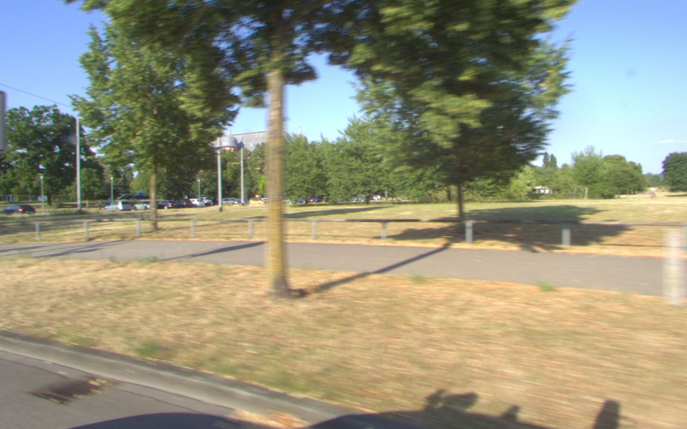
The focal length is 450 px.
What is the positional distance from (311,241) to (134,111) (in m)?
10.8

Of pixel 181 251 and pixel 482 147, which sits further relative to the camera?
pixel 482 147

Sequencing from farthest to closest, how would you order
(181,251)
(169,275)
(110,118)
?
(110,118), (181,251), (169,275)

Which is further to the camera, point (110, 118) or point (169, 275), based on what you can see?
point (110, 118)

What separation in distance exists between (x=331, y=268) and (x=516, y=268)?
3.57 meters

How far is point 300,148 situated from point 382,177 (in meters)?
13.0

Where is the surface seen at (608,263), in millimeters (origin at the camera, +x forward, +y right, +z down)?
(8627, 5155, 921)

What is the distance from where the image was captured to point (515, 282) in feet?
24.0

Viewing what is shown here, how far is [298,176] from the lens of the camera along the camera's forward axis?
50719mm

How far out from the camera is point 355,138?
49.4 metres

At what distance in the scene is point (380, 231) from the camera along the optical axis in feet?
50.1

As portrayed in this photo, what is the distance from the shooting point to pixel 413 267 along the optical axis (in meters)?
8.87

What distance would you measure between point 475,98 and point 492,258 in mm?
3763

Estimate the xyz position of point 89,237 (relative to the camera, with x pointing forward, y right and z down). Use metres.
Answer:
(16.29, -9.23, 0.81)

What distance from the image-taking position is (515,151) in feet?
39.3

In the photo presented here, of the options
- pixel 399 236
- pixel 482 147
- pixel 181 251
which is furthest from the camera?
pixel 399 236

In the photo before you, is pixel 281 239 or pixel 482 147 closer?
pixel 281 239

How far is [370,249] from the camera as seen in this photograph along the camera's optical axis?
1152 cm

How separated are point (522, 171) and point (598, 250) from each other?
14.3 feet

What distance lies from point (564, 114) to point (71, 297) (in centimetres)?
1190

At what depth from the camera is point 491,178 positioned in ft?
41.8

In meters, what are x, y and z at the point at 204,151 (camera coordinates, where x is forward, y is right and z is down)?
(18.05, -5.63, -2.46)

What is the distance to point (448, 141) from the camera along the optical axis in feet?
22.5
